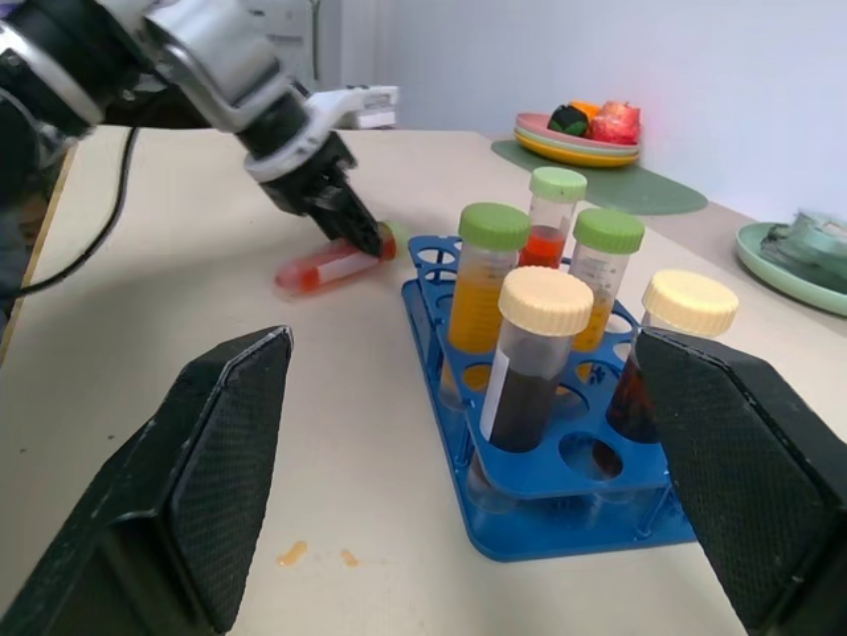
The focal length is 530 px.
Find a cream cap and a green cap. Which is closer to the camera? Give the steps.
Cream cap: at (545, 301), depth ≈ 18.5 cm
Green cap: at (606, 231), depth ≈ 25.7 cm
Comparison: 18.5 < 25.7
Closer: cream cap
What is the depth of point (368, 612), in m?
0.197
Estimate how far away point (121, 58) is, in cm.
27.8
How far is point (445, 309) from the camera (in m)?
0.315
